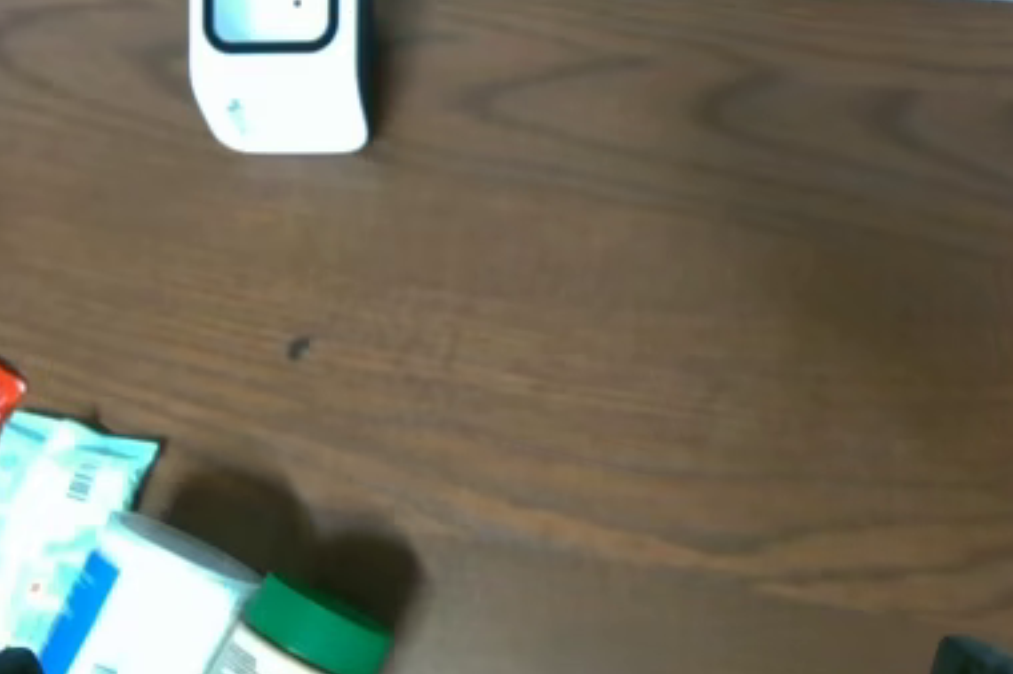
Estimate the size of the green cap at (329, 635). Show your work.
Real span ≈ 6.4 cm
Opposite edges: (253, 597), (382, 662)
Apparent span = sqrt((382 - 253)^2 + (662 - 597)^2) = 144 px
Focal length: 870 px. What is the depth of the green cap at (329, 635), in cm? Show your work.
Depth = focal length * real span / apparent span = 870 * 6.4 / 144 = 38.7 cm
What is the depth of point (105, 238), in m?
0.500
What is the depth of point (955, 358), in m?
0.441
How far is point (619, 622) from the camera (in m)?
0.424
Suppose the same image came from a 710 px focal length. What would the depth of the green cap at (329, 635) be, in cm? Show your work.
Depth = focal length * real span / apparent span = 710 * 6.4 / 144 = 31.6 cm
